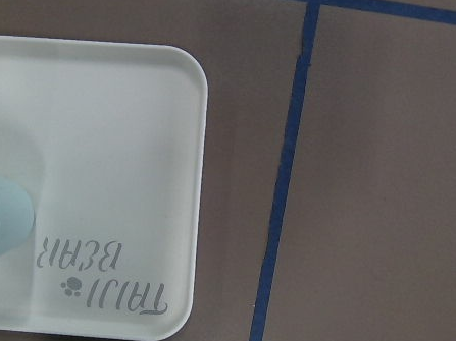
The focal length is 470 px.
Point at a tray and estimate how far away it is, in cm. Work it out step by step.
Position in the image: (91, 123)
Opposite edges: (27, 331), (45, 38)
Span in the image = sqrt((45 - 27)**2 + (331 - 38)**2) = 294 px
Real span ~ 22.5 cm
Distance from the camera = focal length * real span / span in the image = 470 * 22.5 / 294 = 36.0 cm
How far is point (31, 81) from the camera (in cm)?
36.2
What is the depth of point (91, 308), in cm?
36.9
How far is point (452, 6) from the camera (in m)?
0.353
